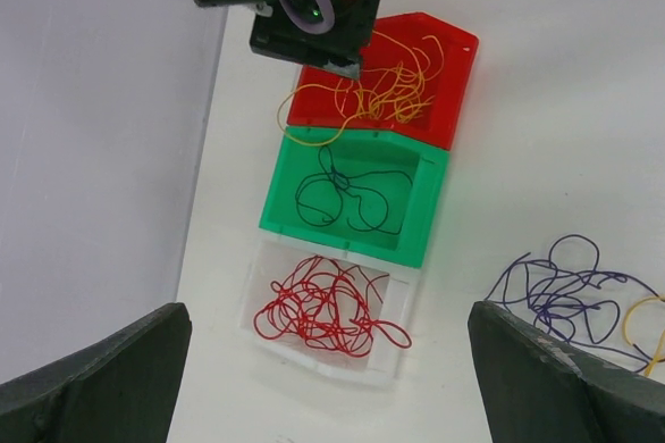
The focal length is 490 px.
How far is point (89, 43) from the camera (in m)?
0.64
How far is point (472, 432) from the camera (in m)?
0.46
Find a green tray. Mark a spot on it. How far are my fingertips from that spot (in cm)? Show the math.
Where the fingertips would meet: at (328, 309), depth: about 14.9 cm
Green tray: at (355, 190), depth: about 57.3 cm
Forward = object depth - fingertip depth = 57.3 - 14.9 = 42.4 cm
Right of the fingertips: about 2.6 cm
Down from the fingertips: about -8.6 cm
Straight-line distance = sqrt(forward^2 + right^2 + down^2) = sqrt(42.4^2 + 2.6^2 + (-8.6)^2) = 43.3 cm
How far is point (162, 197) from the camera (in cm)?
73.8
